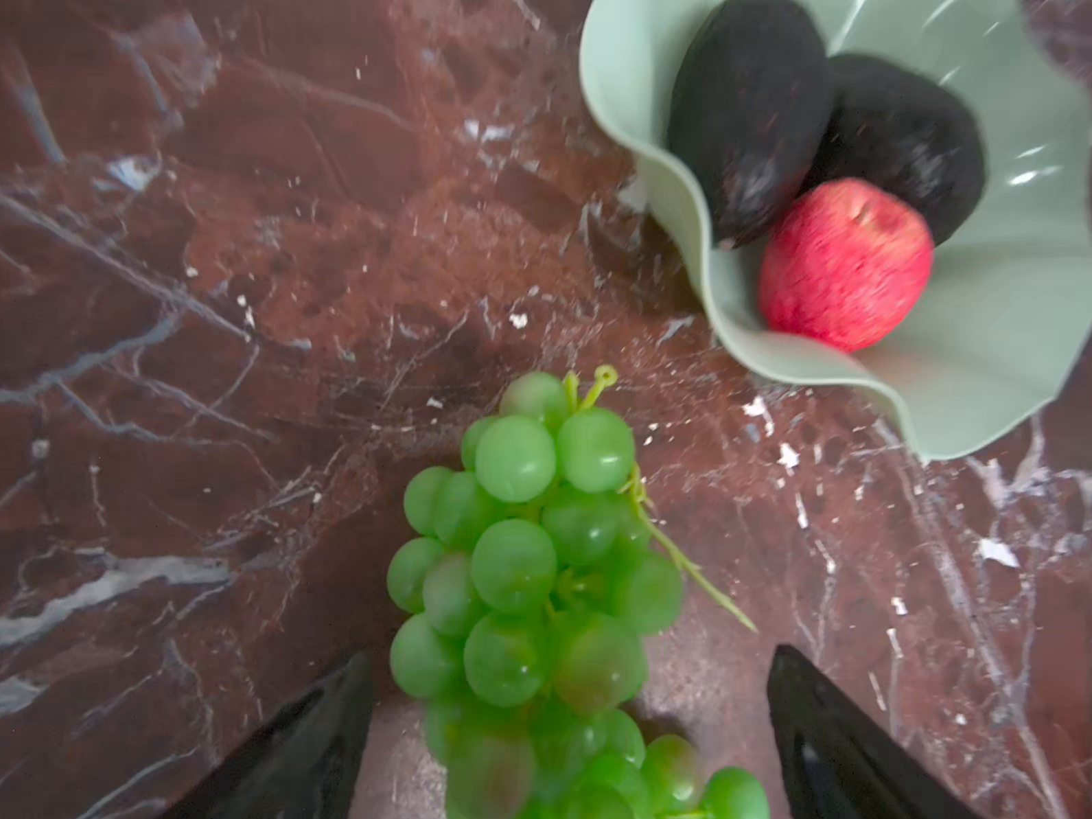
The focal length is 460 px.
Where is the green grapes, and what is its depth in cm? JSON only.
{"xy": [530, 557], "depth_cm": 10.0}
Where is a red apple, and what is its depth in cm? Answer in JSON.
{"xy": [846, 262], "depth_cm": 15.9}
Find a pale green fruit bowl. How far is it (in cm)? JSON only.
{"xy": [980, 341], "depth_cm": 19.0}
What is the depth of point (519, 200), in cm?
18.0
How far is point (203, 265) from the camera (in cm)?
14.2
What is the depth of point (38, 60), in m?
0.14
